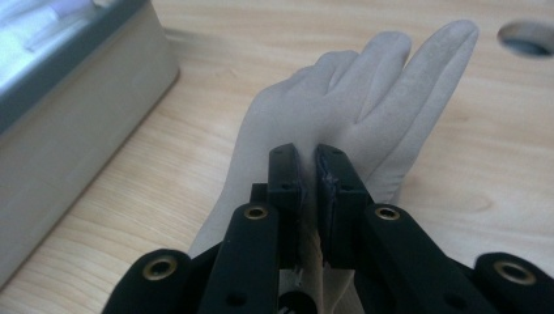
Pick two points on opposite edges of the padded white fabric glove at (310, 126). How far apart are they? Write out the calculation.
Actual size ≈ 9.1 cm
Edges: (256, 97), (403, 178)
Size in the image = √((403 - 256)² + (178 - 97)²) = 168 px
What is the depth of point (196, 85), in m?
0.263
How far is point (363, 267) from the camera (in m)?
0.071
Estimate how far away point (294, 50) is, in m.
0.272
